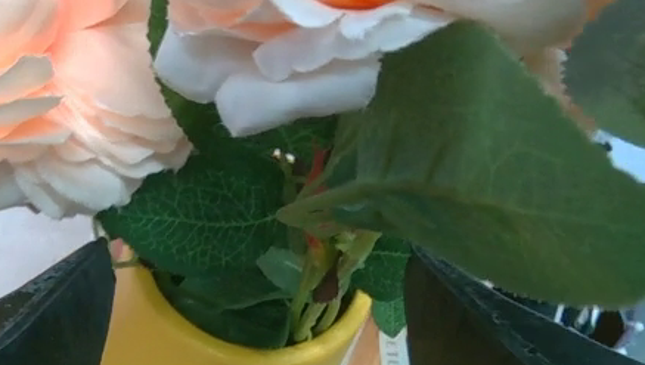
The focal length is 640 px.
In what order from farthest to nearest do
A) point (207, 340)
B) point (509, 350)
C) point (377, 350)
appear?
1. point (377, 350)
2. point (207, 340)
3. point (509, 350)

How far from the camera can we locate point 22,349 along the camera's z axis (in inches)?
3.32

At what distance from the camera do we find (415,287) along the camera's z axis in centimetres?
13.6

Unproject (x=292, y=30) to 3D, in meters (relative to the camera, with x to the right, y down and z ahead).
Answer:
(-0.004, -0.020, 0.084)

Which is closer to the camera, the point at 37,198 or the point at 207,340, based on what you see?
the point at 37,198

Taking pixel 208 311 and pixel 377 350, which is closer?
pixel 208 311

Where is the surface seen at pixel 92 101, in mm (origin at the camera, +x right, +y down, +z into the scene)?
(-40, -14, 107)

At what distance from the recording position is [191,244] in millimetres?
141

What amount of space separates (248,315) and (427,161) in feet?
0.42

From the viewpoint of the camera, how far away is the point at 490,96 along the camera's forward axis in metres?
0.07

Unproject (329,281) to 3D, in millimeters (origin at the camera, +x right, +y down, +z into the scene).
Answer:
(1, 24, 158)

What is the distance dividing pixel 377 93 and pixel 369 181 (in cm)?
1.3

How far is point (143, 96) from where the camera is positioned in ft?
0.37

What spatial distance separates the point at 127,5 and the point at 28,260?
419mm

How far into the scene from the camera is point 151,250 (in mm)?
138

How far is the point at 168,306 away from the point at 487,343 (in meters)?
0.12

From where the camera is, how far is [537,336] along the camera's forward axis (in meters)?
0.10

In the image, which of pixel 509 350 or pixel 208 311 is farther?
pixel 208 311

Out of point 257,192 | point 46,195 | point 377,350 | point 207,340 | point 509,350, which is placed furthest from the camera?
point 377,350

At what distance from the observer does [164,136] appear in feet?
0.38

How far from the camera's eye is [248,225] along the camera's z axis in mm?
143

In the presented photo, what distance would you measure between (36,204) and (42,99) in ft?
0.08

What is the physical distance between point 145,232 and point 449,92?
0.08 m
